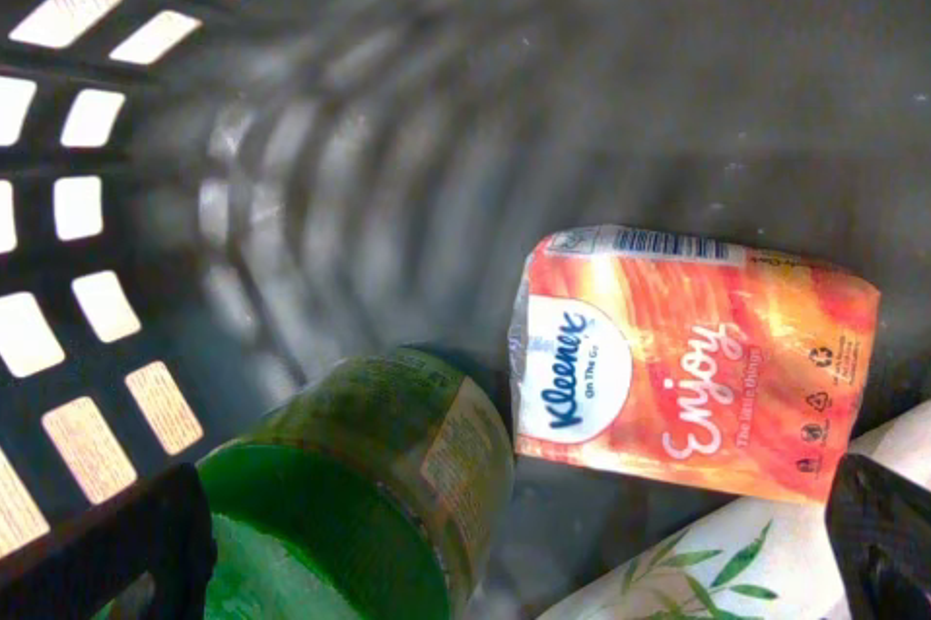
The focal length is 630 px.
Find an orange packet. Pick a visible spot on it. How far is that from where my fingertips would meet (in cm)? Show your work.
Where the fingertips would meet: at (518, 495), depth: about 9.5 cm
Orange packet: at (690, 339), depth: about 13.9 cm
Forward = object depth - fingertip depth = 13.9 - 9.5 = 4.4 cm
Right of the fingertips: about 3.8 cm
Down from the fingertips: about -1.9 cm
Total distance = sqrt(forward^2 + right^2 + down^2) = sqrt(4.4^2 + 3.8^2 + (-1.9)^2) = 6.1 cm
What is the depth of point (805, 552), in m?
0.14
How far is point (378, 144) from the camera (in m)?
0.17
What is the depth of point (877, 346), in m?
0.15
